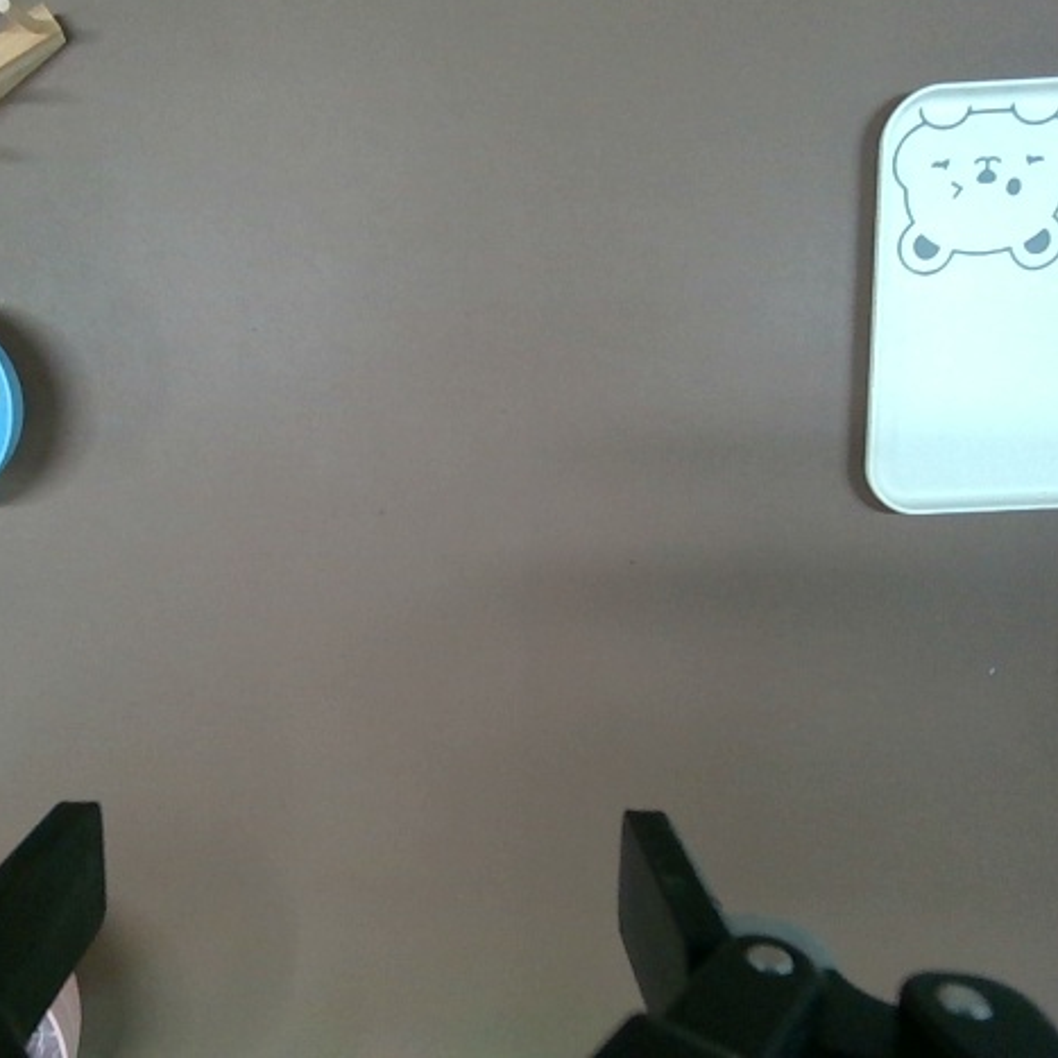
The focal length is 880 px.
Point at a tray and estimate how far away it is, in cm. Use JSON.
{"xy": [1004, 311], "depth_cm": 56.1}
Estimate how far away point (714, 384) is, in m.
0.58
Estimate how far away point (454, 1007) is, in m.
0.66
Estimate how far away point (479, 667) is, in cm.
61.3
